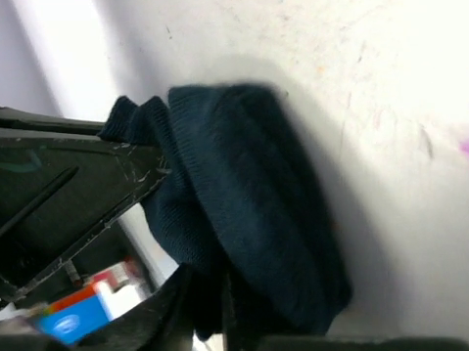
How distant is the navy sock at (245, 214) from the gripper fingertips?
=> 0.060 m
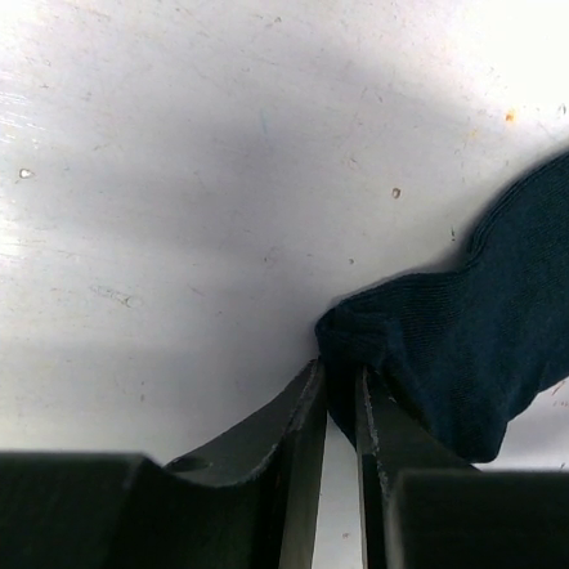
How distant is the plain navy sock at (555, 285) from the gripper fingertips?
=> 0.085 m
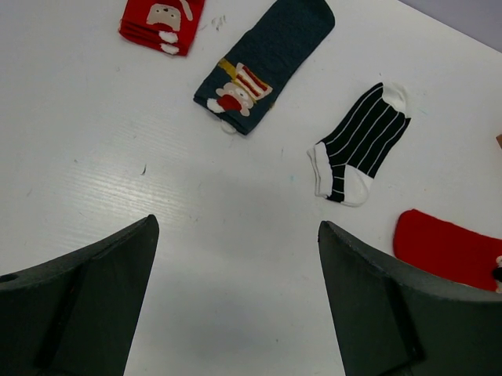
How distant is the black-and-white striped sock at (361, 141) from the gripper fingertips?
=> 0.314 m
